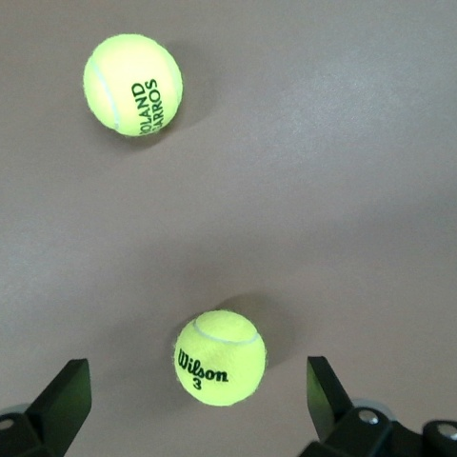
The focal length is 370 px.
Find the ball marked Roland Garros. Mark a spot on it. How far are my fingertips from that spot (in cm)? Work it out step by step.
Where the fingertips would meet: at (198, 364), depth ~ 16.4 cm
Ball marked Roland Garros: at (133, 83), depth ~ 23.2 cm
Forward = object depth - fingertip depth = 23.2 - 16.4 = 6.8 cm
Right of the fingertips ~ -4.6 cm
Down from the fingertips ~ -15.2 cm
Total distance = sqrt(forward**2 + right**2 + down**2) = sqrt(6.8**2 + (-4.6)**2 + (-15.2)**2) = 17.3 cm
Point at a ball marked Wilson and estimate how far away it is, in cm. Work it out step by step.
Position in the image: (220, 358)
Edge pixels: (195, 319), (245, 398)
Span in the image = sqrt((245 - 195)**2 + (398 - 319)**2) = 93 px
Real span ~ 6.4 cm
Distance from the camera = focal length * real span / span in the image = 370 * 6.4 / 93 = 25.5 cm
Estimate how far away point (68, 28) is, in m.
0.292
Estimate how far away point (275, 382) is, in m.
0.309
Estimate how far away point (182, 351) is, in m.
0.258
